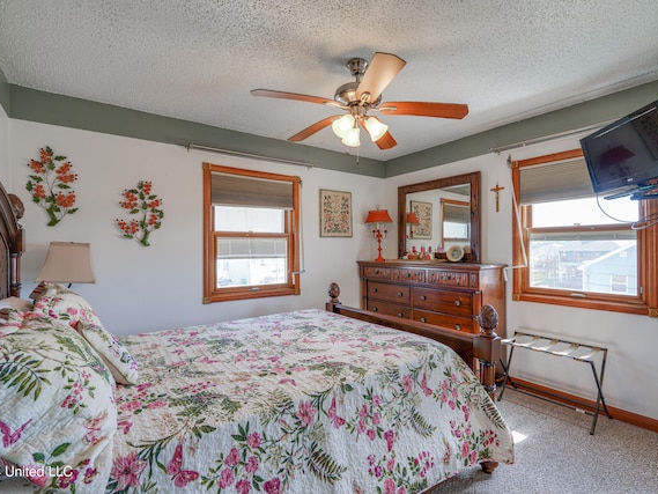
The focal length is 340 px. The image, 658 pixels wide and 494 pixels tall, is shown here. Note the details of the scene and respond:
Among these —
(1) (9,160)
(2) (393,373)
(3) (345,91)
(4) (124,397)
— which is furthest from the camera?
(1) (9,160)

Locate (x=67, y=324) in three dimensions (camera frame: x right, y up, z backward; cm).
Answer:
(-111, -33, -151)

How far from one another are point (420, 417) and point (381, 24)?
6.51 feet

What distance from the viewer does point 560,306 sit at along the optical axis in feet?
9.36

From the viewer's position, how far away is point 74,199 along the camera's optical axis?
2716 millimetres

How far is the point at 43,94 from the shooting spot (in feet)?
8.56

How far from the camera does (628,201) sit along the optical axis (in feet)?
8.18

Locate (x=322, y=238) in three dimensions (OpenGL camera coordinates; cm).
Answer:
(-8, 9, -406)

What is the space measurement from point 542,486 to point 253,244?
2.98 m

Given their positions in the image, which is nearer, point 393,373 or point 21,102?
point 393,373

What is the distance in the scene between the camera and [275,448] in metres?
1.24

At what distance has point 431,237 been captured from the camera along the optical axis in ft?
13.0

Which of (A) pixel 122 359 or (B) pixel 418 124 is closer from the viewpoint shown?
(A) pixel 122 359

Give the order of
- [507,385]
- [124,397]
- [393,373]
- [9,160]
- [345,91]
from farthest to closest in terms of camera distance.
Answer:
[507,385] > [9,160] > [345,91] > [393,373] > [124,397]

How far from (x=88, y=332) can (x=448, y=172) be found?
3.48 metres

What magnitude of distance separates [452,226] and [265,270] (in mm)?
2084

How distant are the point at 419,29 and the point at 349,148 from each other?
2215 millimetres

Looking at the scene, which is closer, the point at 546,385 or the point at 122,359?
the point at 122,359

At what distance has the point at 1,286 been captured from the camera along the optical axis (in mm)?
1852

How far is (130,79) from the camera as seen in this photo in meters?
2.44

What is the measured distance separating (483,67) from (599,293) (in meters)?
1.98

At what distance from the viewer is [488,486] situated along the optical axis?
1.82 meters

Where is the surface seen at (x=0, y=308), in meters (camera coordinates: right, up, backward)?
(-1.38, -0.26, -1.50)
